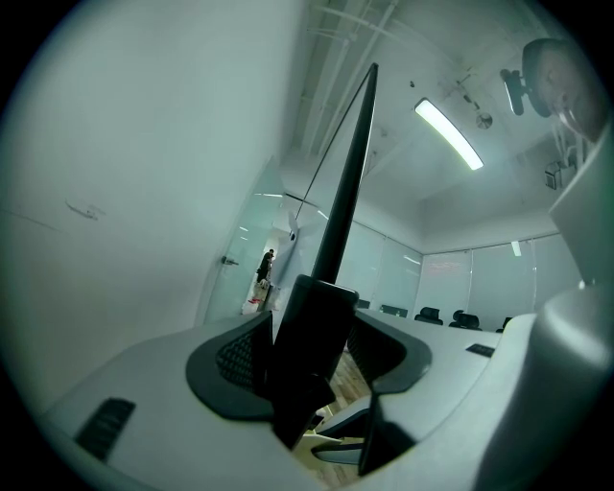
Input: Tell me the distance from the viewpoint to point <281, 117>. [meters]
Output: 1.383 meters
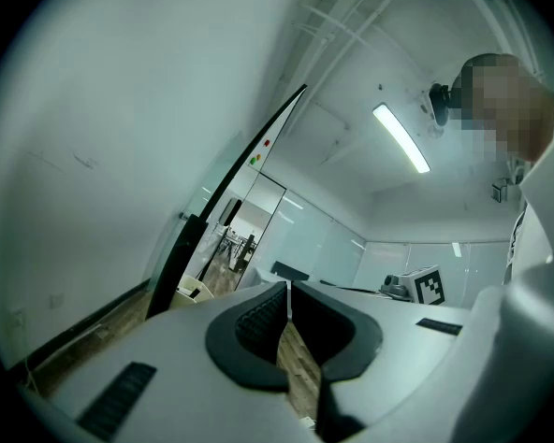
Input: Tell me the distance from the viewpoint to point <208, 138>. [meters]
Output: 1.189 meters
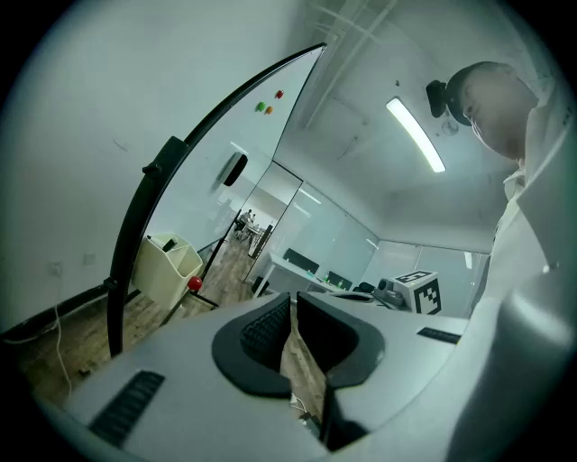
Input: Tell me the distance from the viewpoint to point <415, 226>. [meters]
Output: 2.226 meters
